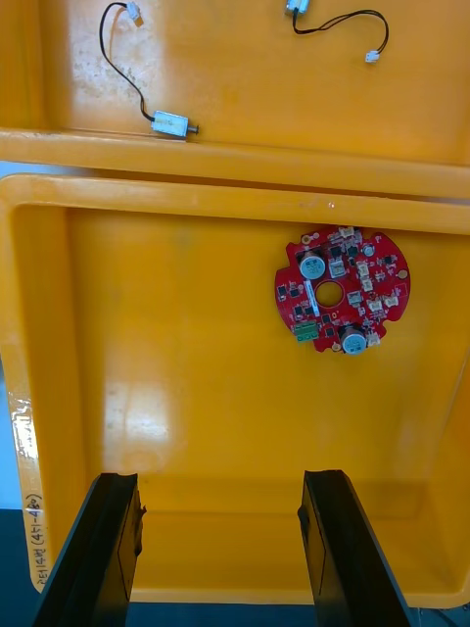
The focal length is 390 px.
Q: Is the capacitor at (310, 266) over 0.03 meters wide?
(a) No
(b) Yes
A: a
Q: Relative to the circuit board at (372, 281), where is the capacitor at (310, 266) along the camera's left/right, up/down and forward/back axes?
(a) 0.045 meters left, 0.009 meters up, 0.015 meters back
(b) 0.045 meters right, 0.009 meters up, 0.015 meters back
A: a
